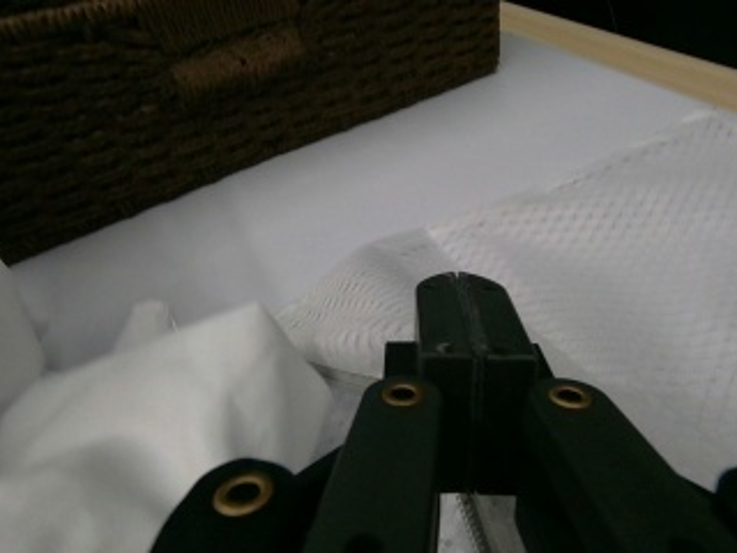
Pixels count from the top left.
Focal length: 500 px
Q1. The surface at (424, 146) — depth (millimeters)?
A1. Roughly 330 mm.

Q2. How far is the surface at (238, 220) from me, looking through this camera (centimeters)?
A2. Roughly 30.8 cm.

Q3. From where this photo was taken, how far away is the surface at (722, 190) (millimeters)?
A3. Roughly 243 mm.

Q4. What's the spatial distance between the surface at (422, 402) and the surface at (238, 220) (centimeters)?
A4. Roughly 25.8 cm.

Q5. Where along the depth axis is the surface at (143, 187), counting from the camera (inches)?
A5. Roughly 12.7 in.

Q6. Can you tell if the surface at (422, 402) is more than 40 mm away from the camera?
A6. Yes.

